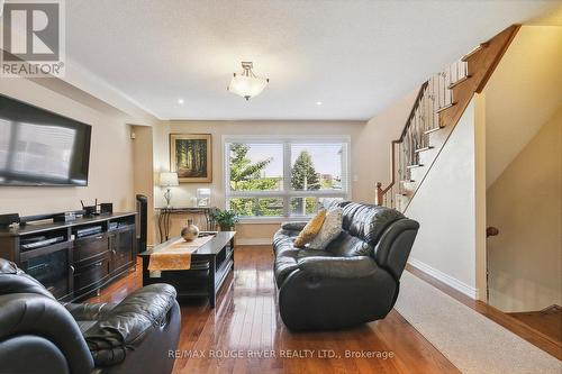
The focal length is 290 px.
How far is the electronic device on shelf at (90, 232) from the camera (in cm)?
318.1
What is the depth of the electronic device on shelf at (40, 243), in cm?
249.5
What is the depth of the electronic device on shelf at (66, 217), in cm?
310.0
